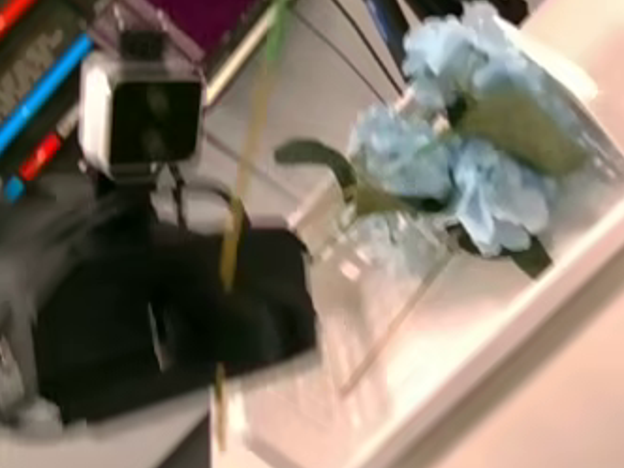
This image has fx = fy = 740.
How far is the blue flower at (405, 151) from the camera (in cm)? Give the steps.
Real span: about 6.5 cm
Opposite edges: (389, 193), (418, 121)
Apparent span = sqrt((418 - 389)^2 + (193 - 121)^2) = 78 px
Depth = focal length * real span / apparent span = 740 * 6.5 / 78 = 61.7 cm
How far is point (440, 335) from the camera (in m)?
0.631
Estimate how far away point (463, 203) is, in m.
0.576
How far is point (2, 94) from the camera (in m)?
1.577
